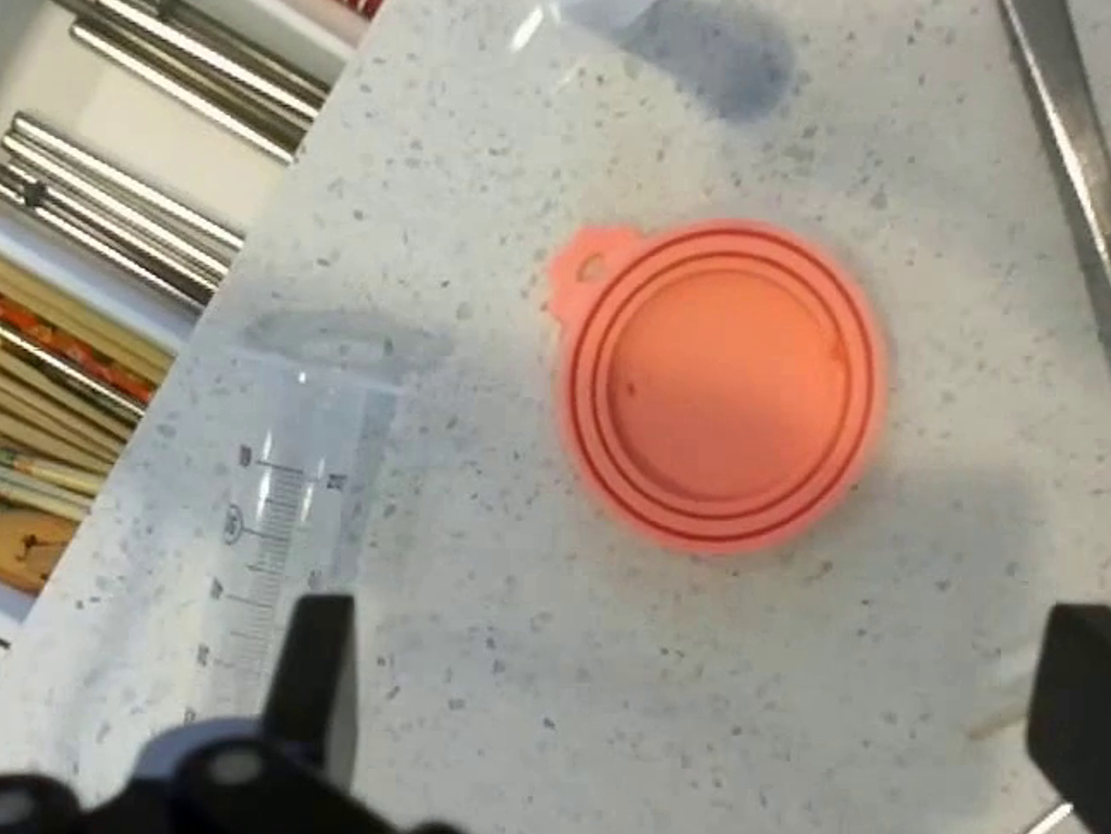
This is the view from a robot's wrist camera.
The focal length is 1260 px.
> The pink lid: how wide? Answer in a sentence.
The true width of the pink lid is 3.6 inches.
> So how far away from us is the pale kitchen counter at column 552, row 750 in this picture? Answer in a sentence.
In camera coordinates, the pale kitchen counter has a depth of 14.4 inches.
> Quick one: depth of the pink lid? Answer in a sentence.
Relative to the camera, the pink lid sits at a depth of 13.8 inches.
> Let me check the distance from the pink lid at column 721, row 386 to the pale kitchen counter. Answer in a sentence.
The 3D distance between the pink lid and the pale kitchen counter comes to 4.5 inches.
